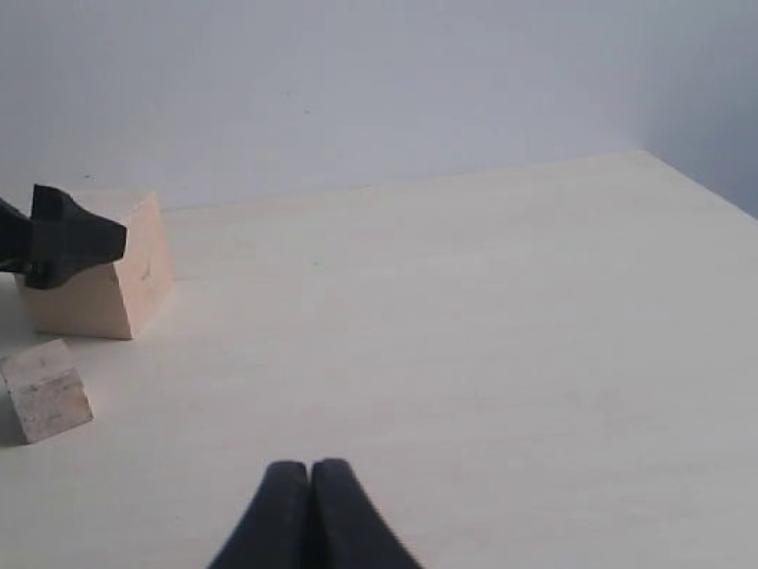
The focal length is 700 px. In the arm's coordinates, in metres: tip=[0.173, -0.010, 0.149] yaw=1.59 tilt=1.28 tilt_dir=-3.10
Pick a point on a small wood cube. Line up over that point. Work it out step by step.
Small wood cube: at (46, 387)
Going straight down, the gripper lands: below the image
Offset right in the image ≈ -0.150 m
Offset up in the image ≈ 0.213 m
Image right, in the arm's axes = (cos(yaw), sin(yaw)) = (cos(1.59), sin(1.59)) = (-0.019, 1.000)
Image up, in the arm's axes = (-sin(yaw), cos(yaw)) = (-1.000, -0.019)
Move = offset right * image right + offset up * image up = -0.150 * (-0.019, 1.000) + 0.213 * (-1.000, -0.019) = (-0.210, -0.154) m
Target = tip + move = (0.173, -0.010) + (-0.210, -0.154) = (-0.037, -0.164) m
Length of the move = sqrt((-0.210)^2 + (-0.154)^2) = 0.260 m
Lined up already (within 0.02 m)? 0.260 >= 0.02, so no
